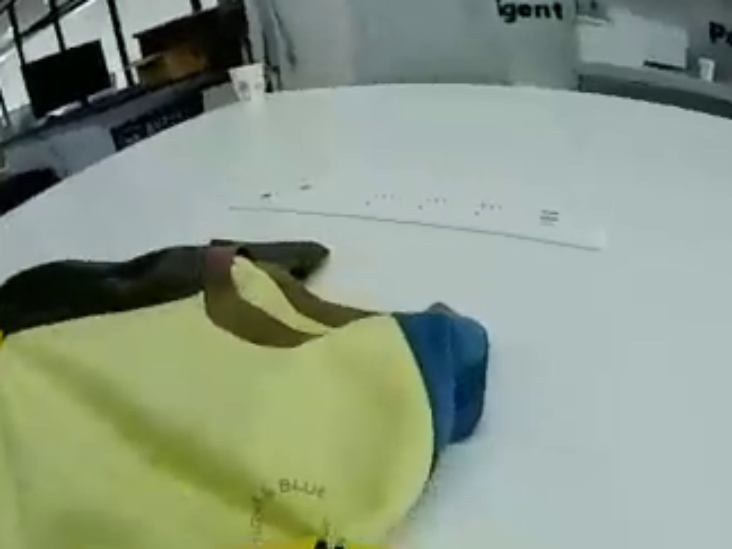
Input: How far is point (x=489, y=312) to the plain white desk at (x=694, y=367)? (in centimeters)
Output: 9.3
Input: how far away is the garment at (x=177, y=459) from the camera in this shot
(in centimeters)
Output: 13.6
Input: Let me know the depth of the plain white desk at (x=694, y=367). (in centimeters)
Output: 14.8
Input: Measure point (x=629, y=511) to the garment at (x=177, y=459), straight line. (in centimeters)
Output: 14.3
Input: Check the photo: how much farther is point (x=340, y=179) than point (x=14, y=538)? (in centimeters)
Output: 26.9
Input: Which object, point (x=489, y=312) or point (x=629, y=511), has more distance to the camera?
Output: point (x=489, y=312)
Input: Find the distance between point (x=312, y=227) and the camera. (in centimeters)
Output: 31.7
